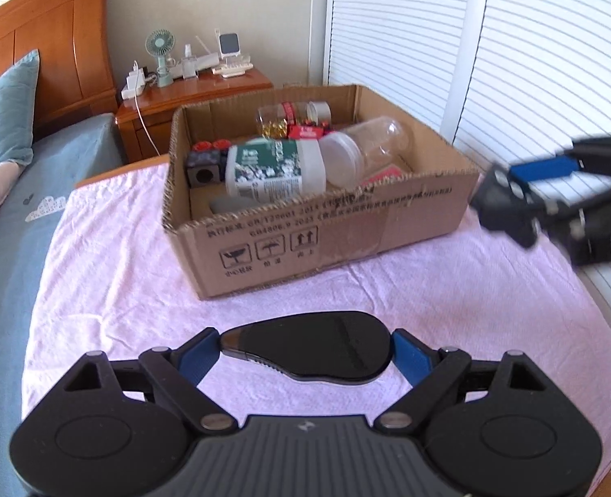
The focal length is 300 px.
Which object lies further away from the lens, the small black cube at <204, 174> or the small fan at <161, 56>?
the small fan
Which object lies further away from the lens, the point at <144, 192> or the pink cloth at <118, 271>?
the point at <144, 192>
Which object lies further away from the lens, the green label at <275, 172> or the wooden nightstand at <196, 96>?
the wooden nightstand
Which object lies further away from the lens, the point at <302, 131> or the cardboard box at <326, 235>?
the point at <302, 131>
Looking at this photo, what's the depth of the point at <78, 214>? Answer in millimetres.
about 298 mm
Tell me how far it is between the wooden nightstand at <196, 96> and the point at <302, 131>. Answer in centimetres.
about 60.3 cm
